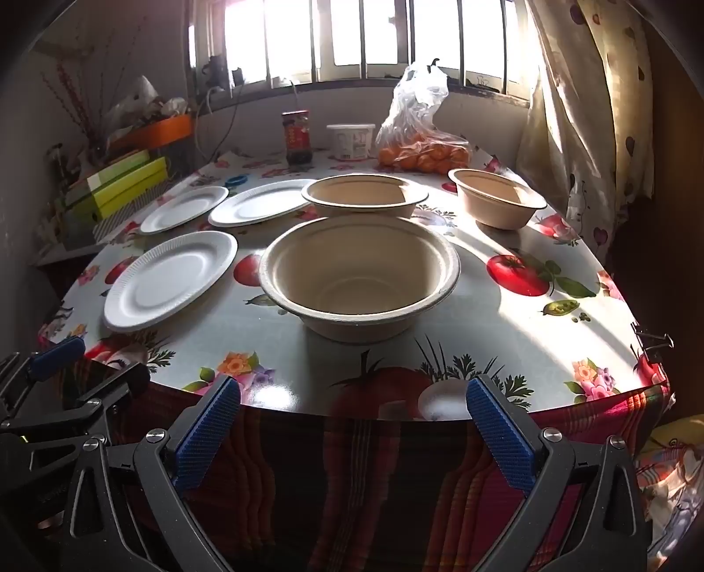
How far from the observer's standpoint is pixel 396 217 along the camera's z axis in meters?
0.23

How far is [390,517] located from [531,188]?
2.738ft

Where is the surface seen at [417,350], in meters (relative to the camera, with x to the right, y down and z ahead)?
(0.043, 0.033, 0.169)

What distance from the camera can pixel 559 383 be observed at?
134 millimetres

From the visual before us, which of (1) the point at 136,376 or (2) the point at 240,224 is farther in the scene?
(2) the point at 240,224

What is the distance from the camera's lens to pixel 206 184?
1.786 ft

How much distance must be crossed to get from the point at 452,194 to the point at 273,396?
0.39 m

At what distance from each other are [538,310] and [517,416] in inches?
6.11

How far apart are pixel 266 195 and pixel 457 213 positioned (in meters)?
0.29

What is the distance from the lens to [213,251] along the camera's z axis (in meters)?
0.28

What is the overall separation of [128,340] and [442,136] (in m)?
0.63

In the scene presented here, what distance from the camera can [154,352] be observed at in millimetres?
171

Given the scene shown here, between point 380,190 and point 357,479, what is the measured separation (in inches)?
11.67

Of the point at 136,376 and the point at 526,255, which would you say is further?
the point at 526,255

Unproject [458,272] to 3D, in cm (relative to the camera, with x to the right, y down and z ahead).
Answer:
(6.4, -1.6, 15.3)

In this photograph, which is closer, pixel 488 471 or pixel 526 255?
pixel 488 471

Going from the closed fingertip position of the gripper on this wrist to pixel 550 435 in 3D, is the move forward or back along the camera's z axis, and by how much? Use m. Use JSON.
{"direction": "back", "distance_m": 0.070}

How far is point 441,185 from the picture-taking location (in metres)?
0.42

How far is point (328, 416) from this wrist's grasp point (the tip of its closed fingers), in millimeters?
28

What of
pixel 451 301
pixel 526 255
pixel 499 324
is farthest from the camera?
pixel 526 255

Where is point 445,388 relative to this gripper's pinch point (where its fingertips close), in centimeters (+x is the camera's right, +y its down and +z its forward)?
(5.3, 1.5, 1.5)

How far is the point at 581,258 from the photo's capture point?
241 mm

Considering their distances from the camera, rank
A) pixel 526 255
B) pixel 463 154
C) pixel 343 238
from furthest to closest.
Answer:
pixel 463 154 > pixel 526 255 > pixel 343 238

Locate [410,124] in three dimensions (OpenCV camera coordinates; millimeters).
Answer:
(123, -365, 473)

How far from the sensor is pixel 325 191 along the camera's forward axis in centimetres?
29.3

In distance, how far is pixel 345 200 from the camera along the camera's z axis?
0.31 m

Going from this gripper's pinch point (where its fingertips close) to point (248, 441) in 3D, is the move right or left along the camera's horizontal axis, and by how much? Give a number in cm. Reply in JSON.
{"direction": "left", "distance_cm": 6.0}
